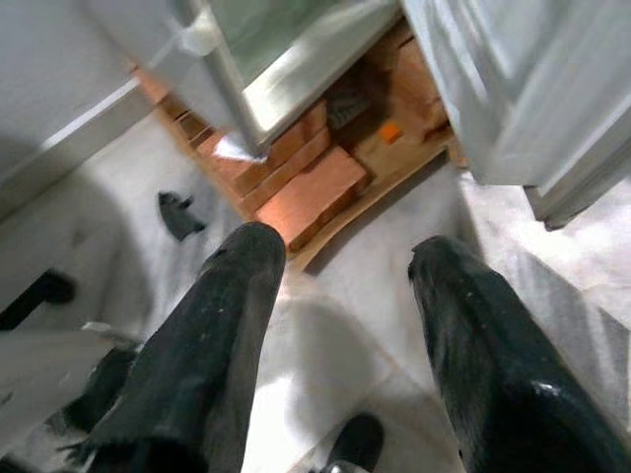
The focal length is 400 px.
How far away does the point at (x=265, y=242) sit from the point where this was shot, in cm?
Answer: approximately 9.2 cm
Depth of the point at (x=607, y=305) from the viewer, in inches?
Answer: approximately 25.3 in
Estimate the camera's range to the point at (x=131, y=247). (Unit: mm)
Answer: approximately 821 mm
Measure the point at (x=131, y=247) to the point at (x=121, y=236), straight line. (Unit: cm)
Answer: approximately 3.7 cm
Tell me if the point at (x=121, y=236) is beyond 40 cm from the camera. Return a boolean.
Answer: true
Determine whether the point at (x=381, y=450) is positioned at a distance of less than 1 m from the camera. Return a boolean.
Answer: true
